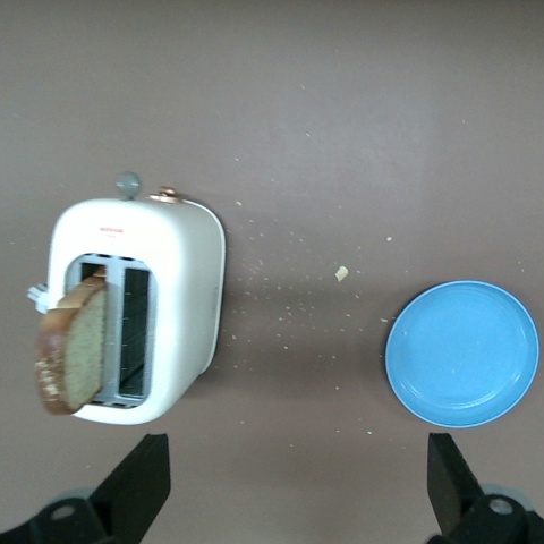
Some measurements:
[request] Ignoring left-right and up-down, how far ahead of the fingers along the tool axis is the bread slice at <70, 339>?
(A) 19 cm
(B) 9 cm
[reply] (A) 19 cm
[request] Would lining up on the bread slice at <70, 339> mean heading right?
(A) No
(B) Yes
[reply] (A) No
